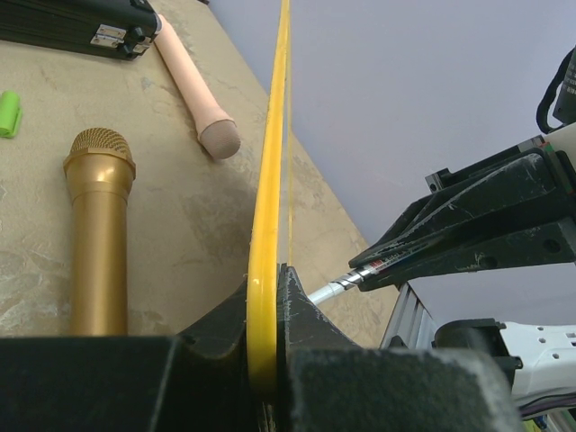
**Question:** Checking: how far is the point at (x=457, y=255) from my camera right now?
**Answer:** Roughly 0.21 metres.

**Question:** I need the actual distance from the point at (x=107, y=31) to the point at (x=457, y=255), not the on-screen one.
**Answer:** I'd say 0.38 metres.

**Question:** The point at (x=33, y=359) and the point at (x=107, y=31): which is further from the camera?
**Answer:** The point at (x=107, y=31) is further.

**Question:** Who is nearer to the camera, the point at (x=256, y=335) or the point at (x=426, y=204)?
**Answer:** That would be the point at (x=256, y=335).

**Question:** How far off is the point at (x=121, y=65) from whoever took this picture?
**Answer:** The camera is 0.40 metres from the point at (x=121, y=65).

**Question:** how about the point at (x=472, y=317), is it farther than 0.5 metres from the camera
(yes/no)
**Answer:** Yes.

